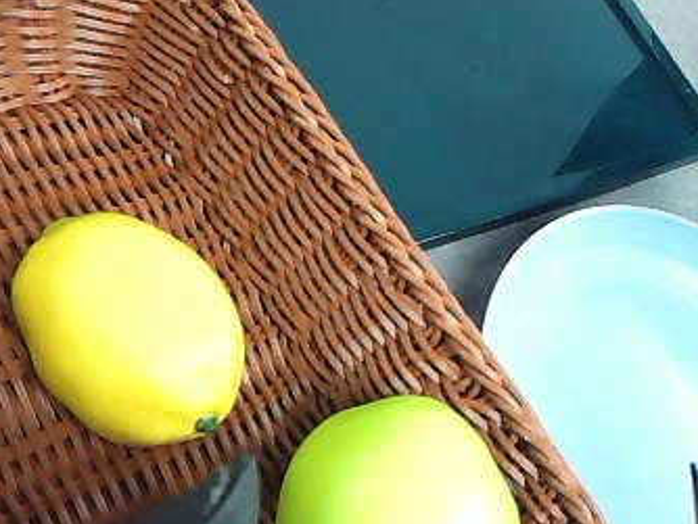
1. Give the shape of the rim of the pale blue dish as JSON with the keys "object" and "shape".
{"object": "pale blue dish", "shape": "round"}
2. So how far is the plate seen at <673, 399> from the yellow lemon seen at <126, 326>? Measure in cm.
24.7
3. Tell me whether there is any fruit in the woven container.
Yes, there is fruit in the woven container.
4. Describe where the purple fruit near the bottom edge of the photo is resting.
The fruit near the bottom edge is green, not purple, and it is resting in the wicker basket.
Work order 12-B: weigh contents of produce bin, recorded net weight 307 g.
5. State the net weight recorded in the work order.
The recorded net weight is 307 g.
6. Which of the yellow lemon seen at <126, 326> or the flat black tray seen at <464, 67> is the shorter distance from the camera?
yellow lemon
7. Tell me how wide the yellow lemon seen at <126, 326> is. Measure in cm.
7.6
